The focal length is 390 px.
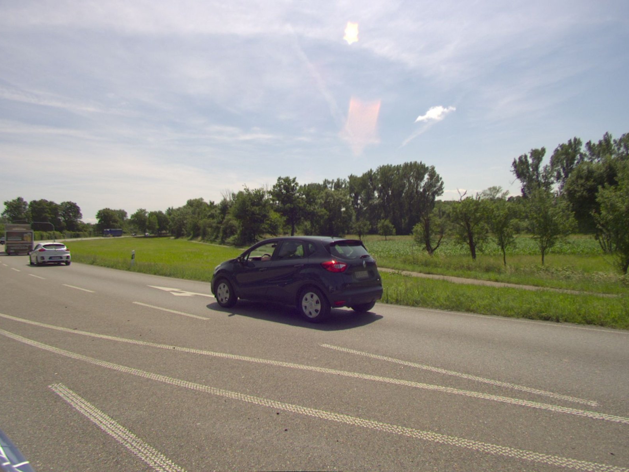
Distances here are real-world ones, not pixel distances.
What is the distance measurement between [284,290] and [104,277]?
13183mm

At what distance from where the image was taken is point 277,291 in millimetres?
7432

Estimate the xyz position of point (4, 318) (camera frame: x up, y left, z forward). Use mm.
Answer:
(-1548, 6014, 7400)

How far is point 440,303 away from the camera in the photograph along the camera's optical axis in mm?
8781

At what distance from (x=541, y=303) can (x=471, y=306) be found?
4.18ft

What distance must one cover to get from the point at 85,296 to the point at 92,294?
30cm

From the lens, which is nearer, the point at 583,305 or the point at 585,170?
the point at 583,305

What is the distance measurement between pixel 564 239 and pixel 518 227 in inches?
94.7

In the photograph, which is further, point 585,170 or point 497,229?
point 585,170

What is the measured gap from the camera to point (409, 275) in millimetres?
6996

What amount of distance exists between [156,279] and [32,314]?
8.25 meters

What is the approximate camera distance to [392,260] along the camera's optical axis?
6675 mm

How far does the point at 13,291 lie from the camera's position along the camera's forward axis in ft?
38.3

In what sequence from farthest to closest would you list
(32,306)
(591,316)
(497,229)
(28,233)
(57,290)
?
(28,233) > (497,229) > (57,290) > (32,306) > (591,316)

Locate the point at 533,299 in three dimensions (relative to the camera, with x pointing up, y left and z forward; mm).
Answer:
(-1274, -4489, 8225)

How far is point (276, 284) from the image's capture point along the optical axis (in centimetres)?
759

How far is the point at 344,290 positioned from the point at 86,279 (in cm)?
1329

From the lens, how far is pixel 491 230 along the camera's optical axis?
23.7 meters

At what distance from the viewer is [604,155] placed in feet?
105

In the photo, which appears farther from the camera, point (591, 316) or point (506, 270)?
point (506, 270)

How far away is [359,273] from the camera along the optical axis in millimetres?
6379

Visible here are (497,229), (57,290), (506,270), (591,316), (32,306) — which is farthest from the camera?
(497,229)

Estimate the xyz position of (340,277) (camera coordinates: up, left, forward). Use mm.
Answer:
(-677, -426, 6578)
